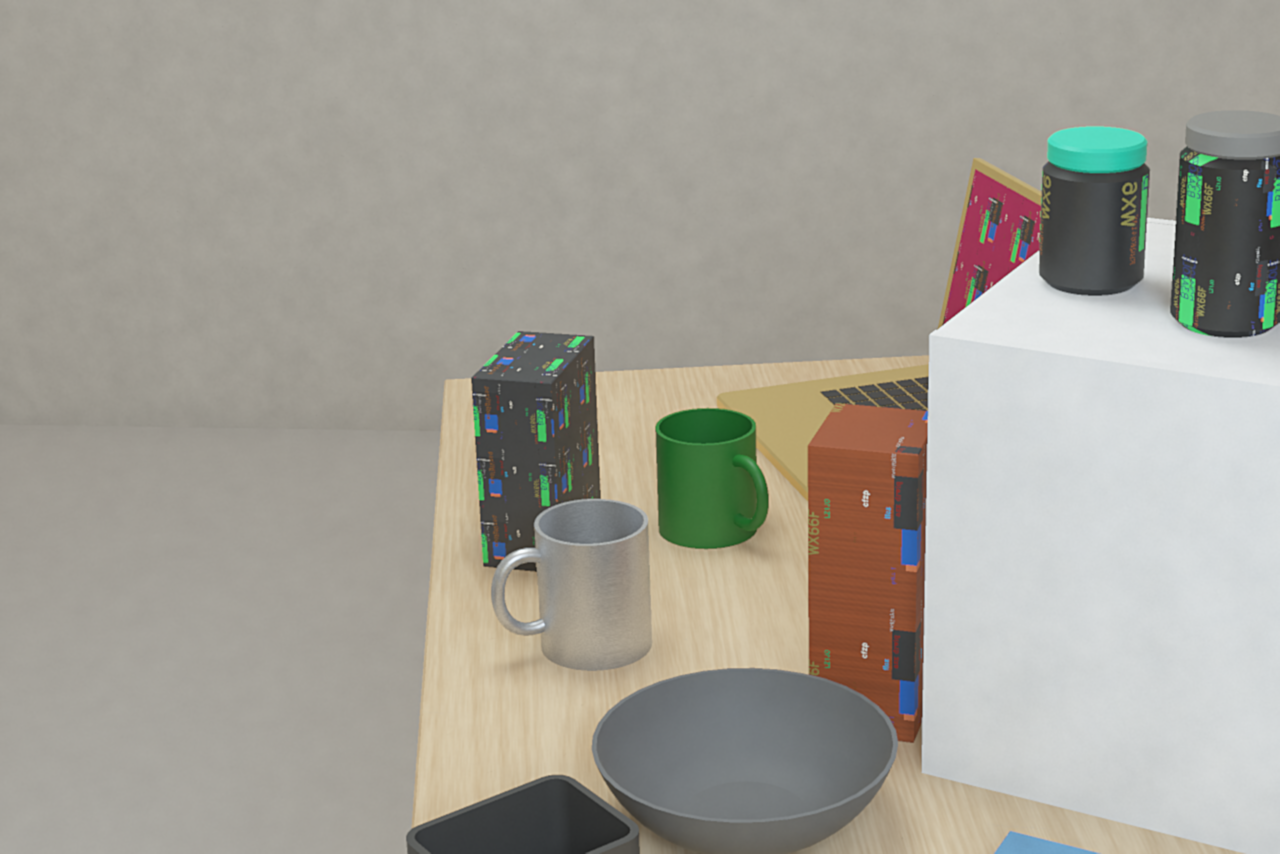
The range from the camera to the jar at (1094, 211) is 133 cm.
In this image, the depth of the mug at (709, 478) is roughly 172 cm.
Of the box at (869, 557) and the point at (617, 408), the shallower in depth is the box at (869, 557).
